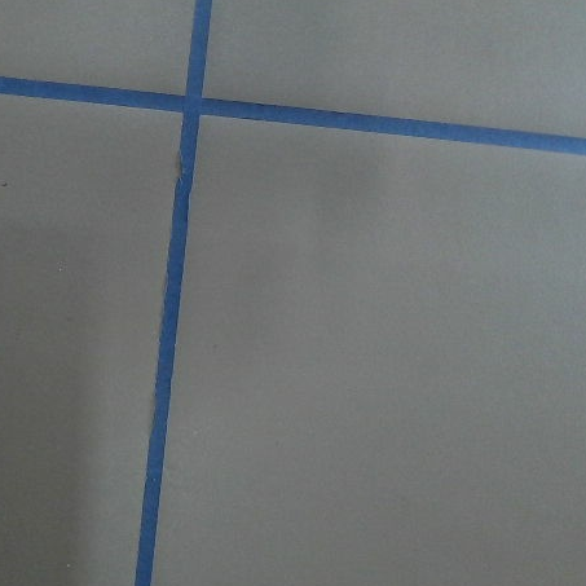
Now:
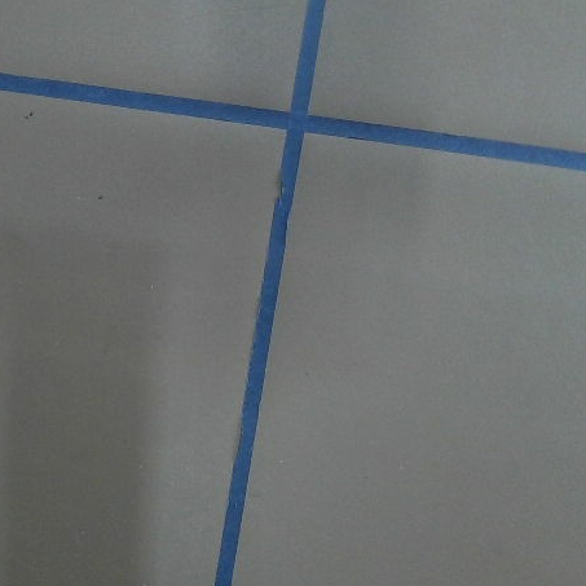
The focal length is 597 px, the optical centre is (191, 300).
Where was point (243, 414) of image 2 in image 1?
[156, 389]
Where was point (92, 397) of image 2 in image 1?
[7, 382]
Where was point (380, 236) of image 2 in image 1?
[278, 211]
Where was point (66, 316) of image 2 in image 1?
out of view
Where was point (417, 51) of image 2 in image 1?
[302, 33]
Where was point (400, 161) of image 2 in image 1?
[292, 138]
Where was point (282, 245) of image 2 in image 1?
[185, 223]
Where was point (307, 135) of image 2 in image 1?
[203, 117]
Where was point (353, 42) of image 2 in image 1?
[242, 26]
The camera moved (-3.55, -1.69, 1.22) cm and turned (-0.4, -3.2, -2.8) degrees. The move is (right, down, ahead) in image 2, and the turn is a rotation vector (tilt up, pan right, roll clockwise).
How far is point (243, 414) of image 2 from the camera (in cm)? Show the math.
Same point in image 1: (156, 389)
Lens distortion: small
Corrected for the turn = (156, 389) rotated by (0.4, 3.2, 2.8) degrees = (185, 384)
Parallax in x = 185 - 243 = -58 px
Pixels from centre = 185 - 191 = -6 px
Depth = (focal length × move right - pixels from centre × move ahead) / parallax = (597 × (-3.55) - (-6) × 1.22) / (-58) = (-2119.35 - (-7.32)) / (-58) = -2112.03 / (-58) = 36.4 cm
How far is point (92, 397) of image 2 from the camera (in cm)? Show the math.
Same point in image 1: (7, 382)
Lens distortion: small
Corrected for the turn = (7, 382) rotated by (0.4, 3.2, 2.8) degrees = (39, 368)
Parallax in x = 39 - 92 = -53 px
Pixels from centre = 39 - 191 = -152 px
Depth = (focal length × move right - pixels from centre × move ahead) / parallax = (597 × (-3.55) - (-152) × 1.22) / (-53) = (-2119.35 - (-185.44)) / (-53) = -1933.91 / (-53) = 36.5 cm
